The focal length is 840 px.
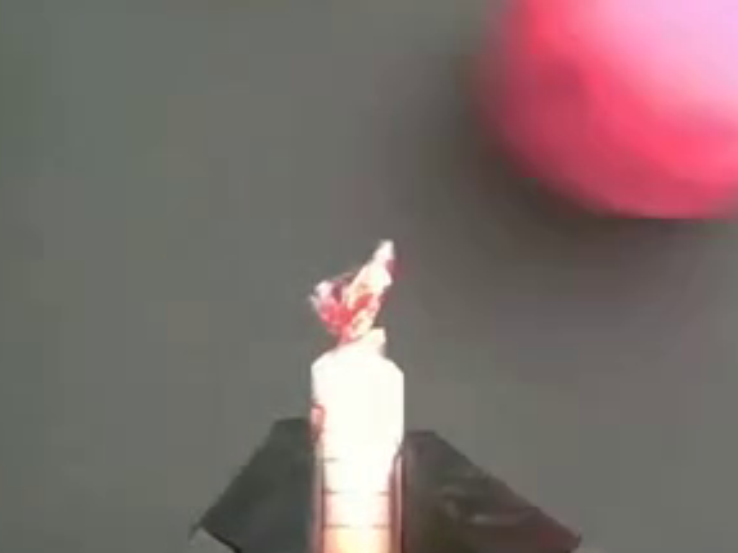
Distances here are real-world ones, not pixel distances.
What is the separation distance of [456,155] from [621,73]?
64 mm

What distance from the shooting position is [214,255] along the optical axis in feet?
0.831

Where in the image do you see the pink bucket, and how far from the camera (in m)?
[729,29], 0.203 m

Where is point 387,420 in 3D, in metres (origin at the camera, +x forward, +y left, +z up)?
(0.105, -0.002, -0.018)

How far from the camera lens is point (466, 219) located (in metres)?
0.277

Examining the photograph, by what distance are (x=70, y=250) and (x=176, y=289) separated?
3.4cm

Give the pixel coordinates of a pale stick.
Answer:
(356, 441)

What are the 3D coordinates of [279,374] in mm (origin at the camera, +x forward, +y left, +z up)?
(242, 27, -29)

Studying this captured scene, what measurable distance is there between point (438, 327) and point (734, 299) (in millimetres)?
103

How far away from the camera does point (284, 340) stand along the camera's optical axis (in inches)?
9.73

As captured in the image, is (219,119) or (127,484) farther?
(219,119)

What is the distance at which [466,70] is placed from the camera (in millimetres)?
302

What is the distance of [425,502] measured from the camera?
0.276ft

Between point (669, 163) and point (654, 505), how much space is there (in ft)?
0.332

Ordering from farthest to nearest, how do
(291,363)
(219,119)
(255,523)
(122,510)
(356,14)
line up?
1. (356,14)
2. (219,119)
3. (291,363)
4. (122,510)
5. (255,523)

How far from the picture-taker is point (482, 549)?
72 mm

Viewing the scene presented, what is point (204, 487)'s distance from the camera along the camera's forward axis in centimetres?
22.5

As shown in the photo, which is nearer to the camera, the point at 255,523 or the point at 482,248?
the point at 255,523

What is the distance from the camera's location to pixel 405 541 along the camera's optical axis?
9.3 centimetres
